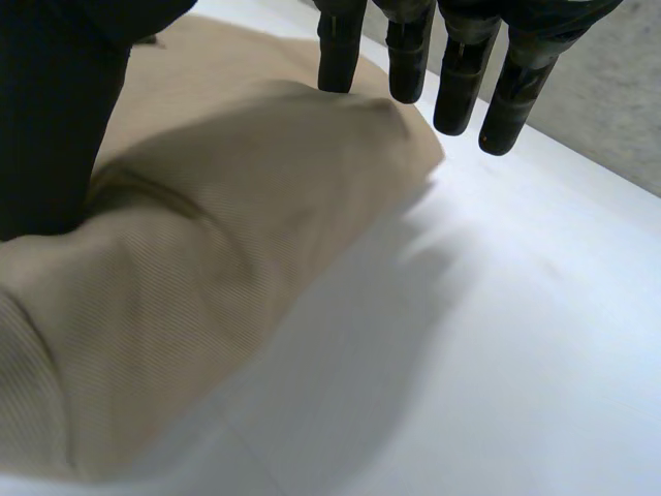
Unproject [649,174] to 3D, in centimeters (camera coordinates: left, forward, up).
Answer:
(-37.3, 46.6, 8.2)

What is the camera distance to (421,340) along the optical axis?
280mm

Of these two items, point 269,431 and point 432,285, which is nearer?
point 269,431

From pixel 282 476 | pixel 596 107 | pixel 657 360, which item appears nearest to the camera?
pixel 282 476

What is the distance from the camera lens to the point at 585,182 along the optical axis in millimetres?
440

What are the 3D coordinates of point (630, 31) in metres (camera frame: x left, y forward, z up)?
(-0.332, 0.441, 0.233)

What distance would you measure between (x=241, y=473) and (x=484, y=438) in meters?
0.145

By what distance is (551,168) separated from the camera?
1.452 ft

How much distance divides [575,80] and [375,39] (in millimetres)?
293

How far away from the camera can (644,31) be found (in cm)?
43.3

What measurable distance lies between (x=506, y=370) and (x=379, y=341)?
0.296 feet

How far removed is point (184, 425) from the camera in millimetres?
220

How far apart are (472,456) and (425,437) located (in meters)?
0.030

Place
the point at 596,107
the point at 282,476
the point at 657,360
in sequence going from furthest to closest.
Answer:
the point at 596,107, the point at 657,360, the point at 282,476

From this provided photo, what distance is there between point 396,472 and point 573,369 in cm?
15.6

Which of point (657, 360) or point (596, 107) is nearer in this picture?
point (657, 360)

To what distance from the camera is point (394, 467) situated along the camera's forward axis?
225 mm

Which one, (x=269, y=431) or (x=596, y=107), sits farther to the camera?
(x=596, y=107)

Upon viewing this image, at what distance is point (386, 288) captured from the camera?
11.87 inches

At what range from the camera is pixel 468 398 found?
0.260 meters

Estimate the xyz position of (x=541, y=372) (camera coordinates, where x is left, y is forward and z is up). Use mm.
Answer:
(-149, 281, -89)

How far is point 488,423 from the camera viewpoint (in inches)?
9.91

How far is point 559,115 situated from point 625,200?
0.461ft
